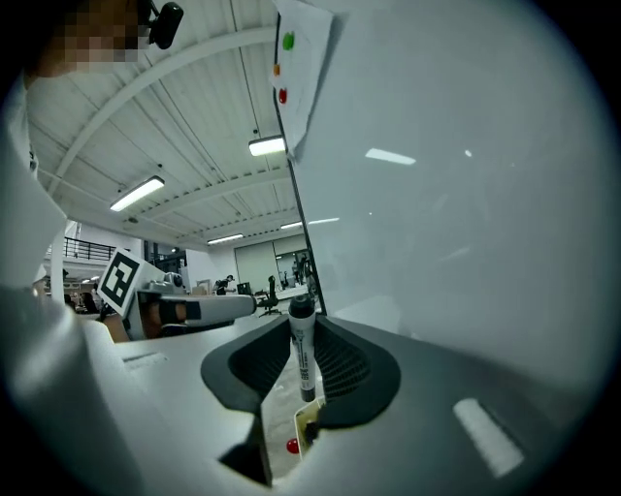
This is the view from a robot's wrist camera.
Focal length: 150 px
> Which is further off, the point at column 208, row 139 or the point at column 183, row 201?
I think the point at column 183, row 201.
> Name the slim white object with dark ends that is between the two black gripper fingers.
It is a marker pen.
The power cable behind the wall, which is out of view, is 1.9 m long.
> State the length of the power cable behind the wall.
1.9 m
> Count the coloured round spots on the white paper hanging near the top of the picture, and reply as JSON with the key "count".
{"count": 3}
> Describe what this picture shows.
A gripper with black fingers holds a marker next to a large whiteboard, in a big white room with long ceiling lights and a person partly visible on the left.
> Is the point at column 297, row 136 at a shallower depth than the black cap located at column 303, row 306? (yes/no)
No
